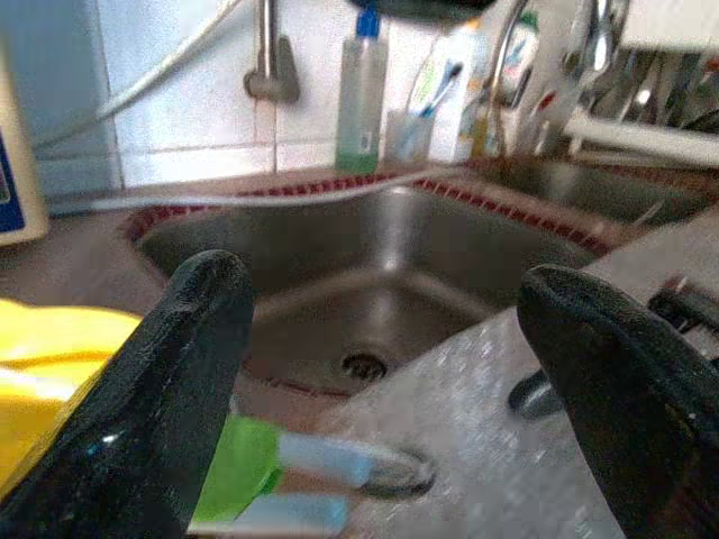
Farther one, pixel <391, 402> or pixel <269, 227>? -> pixel <269, 227>
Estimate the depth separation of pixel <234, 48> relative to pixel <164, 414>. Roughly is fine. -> 44 cm
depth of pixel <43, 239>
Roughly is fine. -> 34 cm
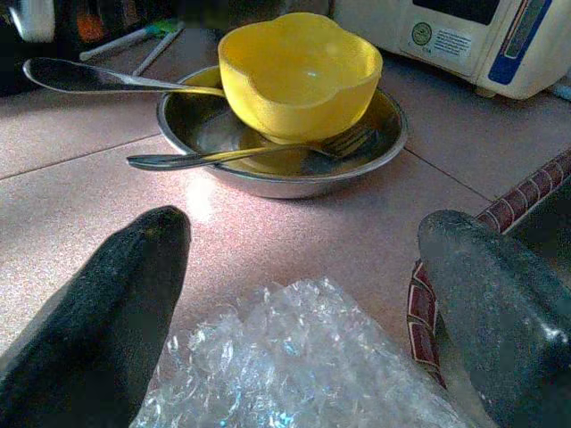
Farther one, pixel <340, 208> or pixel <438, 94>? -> pixel <438, 94>
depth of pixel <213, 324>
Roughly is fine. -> 13 cm
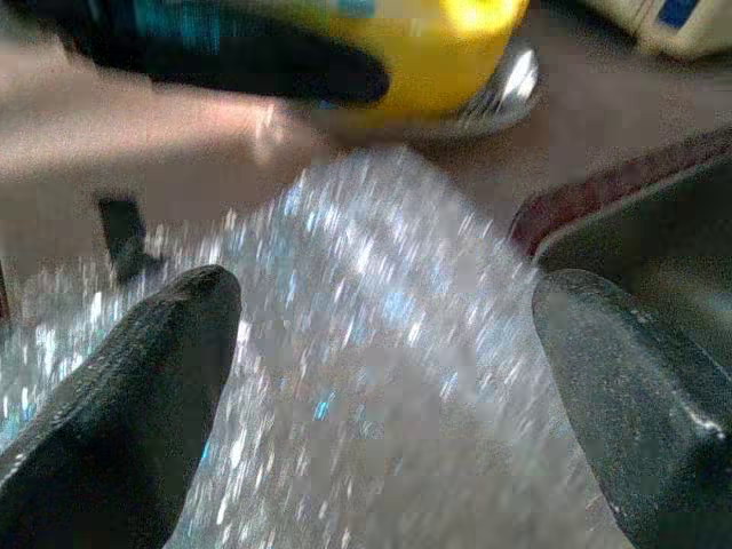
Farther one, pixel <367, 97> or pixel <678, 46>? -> pixel <678, 46>
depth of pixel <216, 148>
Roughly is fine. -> 21 cm
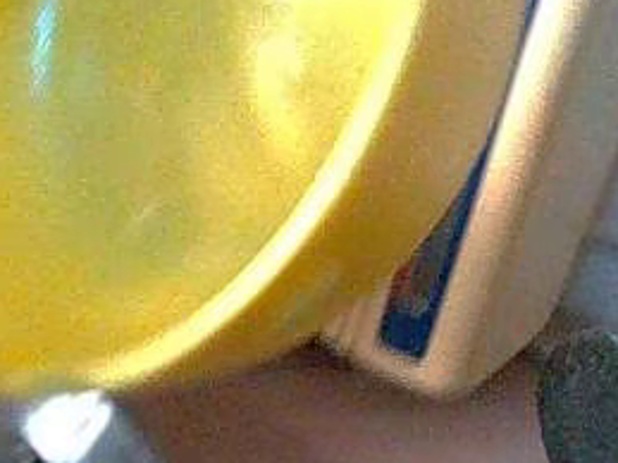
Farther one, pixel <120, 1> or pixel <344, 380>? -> pixel <344, 380>
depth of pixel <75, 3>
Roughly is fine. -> 18 cm
